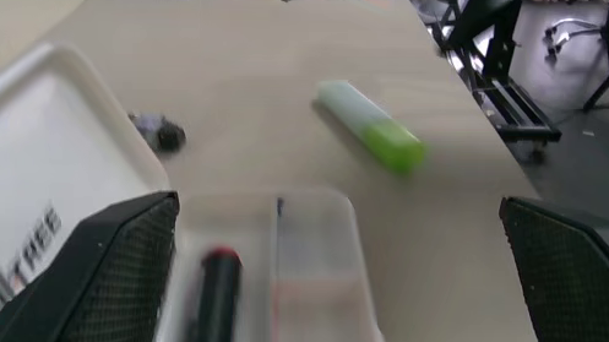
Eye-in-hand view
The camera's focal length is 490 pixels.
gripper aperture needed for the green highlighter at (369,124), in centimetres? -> 2.5
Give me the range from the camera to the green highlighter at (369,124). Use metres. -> 0.297
